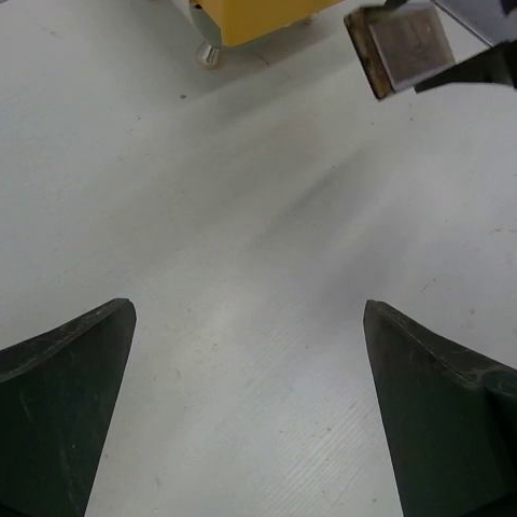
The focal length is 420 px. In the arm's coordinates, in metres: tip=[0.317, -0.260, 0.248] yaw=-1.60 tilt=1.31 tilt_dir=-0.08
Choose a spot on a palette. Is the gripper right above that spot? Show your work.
Palette: at (401, 46)
Where the gripper would land: (211, 392)
Error right in the picture ≈ 0.098 m
Error up in the picture ≈ 0.186 m
Picture right, in the arm's axes = (cos(yaw), sin(yaw)) = (cos(-1.60), sin(-1.60)) = (-0.029, -1.000)
Picture up, in the arm's axes = (-sin(yaw), cos(yaw)) = (1.000, -0.029)
Move = error right * picture right + error up * picture up = 0.098 * (-0.029, -1.000) + 0.186 * (1.000, -0.029) = (0.183, -0.103) m
New position = tip + move = (0.317, -0.260) + (0.183, -0.103) = (0.500, -0.363) m
Length of the move = sqrt(0.183^2 + (-0.103)^2) = 0.210 m
Lined up (within 0.02 m)? 0.210 >= 0.02, so no
